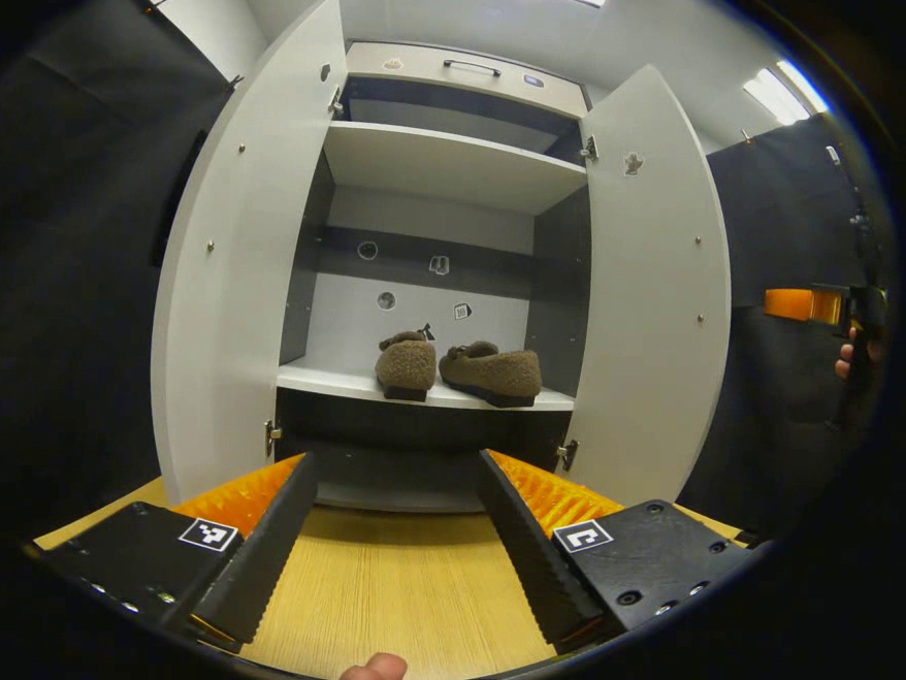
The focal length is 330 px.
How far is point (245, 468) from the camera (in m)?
0.31
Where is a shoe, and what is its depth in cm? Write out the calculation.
Location: (405, 366)
Endpoints: (376, 366), (434, 366)
Span in pixels = 434 − 376 = 58 px
Real span ≈ 7.6 cm
Distance = focal length × real span ÷ span in pixels = 330 × 7.6 ÷ 58 = 43.2 cm
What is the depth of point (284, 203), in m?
0.36
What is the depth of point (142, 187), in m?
0.65
